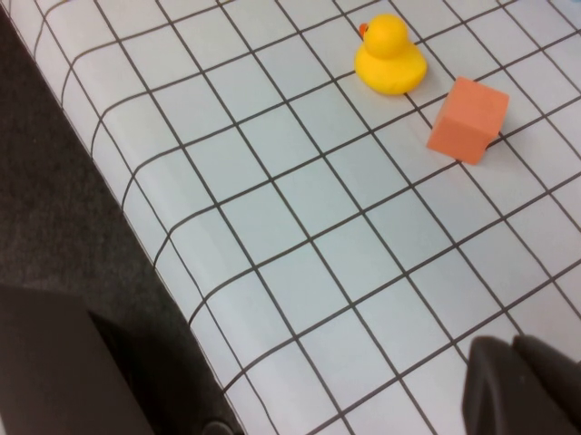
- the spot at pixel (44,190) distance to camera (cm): 100.5
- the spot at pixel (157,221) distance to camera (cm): 36.1
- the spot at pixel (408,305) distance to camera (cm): 34.0
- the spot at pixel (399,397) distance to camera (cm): 31.9
